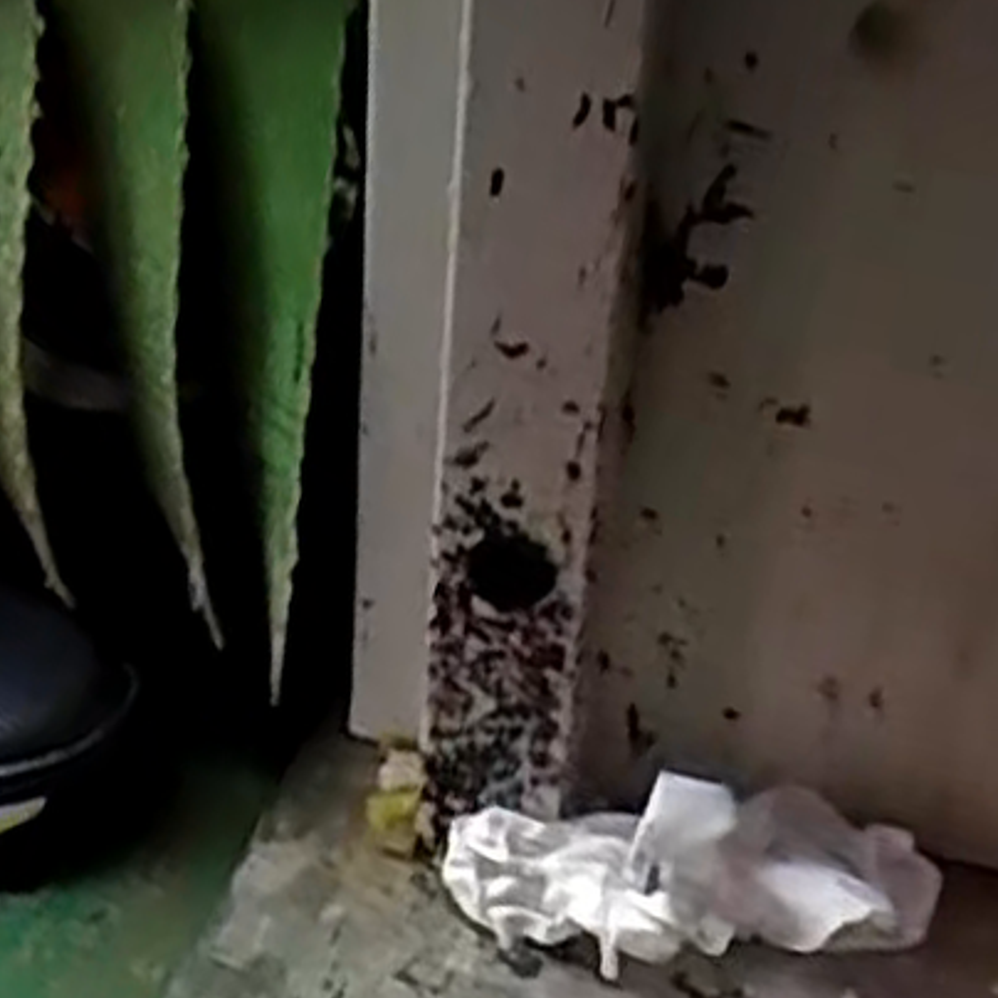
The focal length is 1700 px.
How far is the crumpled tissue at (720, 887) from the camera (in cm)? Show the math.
Edges: (449, 894), (917, 847)
Real size ≈ 12.0 cm
Size in the image = √((917 − 449)² + (894 − 847)²) = 470 px
Depth = focal length × real size ÷ size in the image = 1700 × 12.0 ÷ 470 = 43.4 cm
